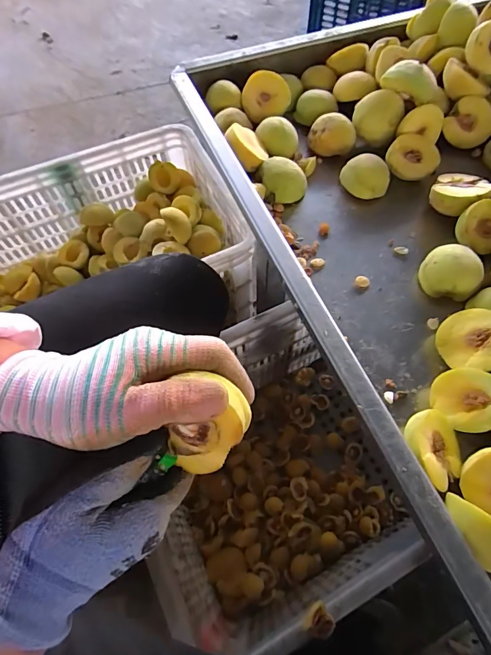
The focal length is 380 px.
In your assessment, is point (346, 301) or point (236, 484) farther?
point (236, 484)

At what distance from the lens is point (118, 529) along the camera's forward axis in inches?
8.23

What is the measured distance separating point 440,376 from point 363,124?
0.362 meters

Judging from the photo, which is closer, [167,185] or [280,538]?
[280,538]

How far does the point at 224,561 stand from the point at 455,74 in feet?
2.566

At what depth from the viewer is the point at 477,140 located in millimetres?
520

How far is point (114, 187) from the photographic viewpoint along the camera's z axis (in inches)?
32.11

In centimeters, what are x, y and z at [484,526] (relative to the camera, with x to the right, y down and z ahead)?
(17.0, 14.2, 26.4)

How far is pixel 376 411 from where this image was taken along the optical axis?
30.0 cm

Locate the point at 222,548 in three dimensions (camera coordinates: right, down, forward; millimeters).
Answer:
(-38, 363, 618)

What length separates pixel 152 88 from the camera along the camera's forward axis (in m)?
1.321

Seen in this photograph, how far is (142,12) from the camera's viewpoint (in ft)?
5.211

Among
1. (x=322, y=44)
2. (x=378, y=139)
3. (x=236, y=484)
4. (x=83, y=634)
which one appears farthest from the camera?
(x=236, y=484)

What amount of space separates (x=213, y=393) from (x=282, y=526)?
508mm

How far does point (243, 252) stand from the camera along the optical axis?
2.031ft

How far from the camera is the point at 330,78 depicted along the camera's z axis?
0.578 m

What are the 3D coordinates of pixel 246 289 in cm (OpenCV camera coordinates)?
(0.3, -7.1, 72.3)

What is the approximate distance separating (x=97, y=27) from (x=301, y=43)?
1.376 meters

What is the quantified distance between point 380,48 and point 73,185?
58.4 centimetres

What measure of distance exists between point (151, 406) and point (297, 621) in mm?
326

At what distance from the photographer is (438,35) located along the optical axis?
1.770 ft

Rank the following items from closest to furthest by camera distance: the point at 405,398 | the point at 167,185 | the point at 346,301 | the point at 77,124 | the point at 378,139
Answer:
the point at 405,398
the point at 346,301
the point at 378,139
the point at 167,185
the point at 77,124

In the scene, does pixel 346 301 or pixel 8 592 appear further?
pixel 346 301
